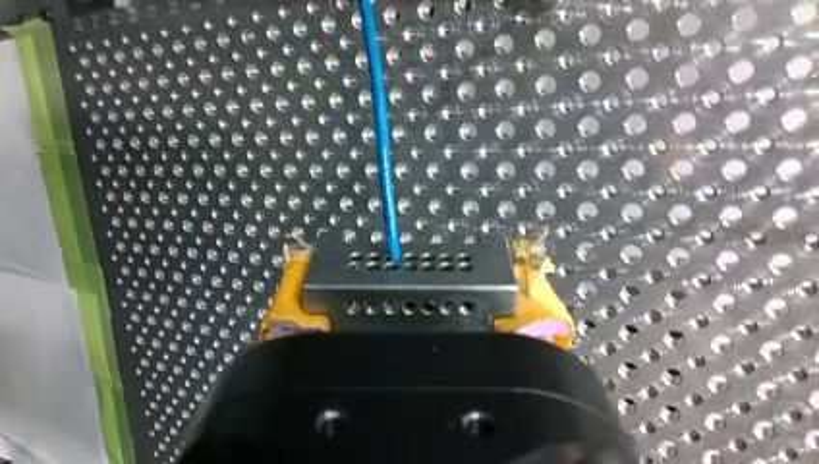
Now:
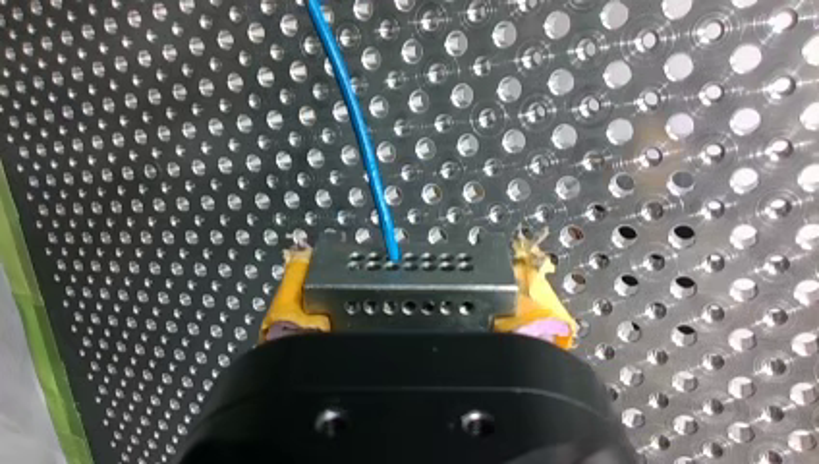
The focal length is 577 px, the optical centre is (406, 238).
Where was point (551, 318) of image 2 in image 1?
on the gripper
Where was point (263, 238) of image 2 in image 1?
hidden
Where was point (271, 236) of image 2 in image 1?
hidden
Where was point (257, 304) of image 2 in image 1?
hidden
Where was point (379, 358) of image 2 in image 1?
on the gripper
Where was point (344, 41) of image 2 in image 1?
hidden
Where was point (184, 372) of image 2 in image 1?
hidden
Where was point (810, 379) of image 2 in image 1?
out of view
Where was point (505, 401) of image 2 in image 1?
on the gripper
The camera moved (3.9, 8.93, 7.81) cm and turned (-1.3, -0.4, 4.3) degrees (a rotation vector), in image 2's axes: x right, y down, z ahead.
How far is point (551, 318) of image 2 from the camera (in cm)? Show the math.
In image 1: it moves with the camera, so can't triangulate
Estimated depth ≈ 11.8 cm
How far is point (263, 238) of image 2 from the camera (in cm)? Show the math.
In image 1: hidden, so can't triangulate
Estimated depth ≈ 31.5 cm
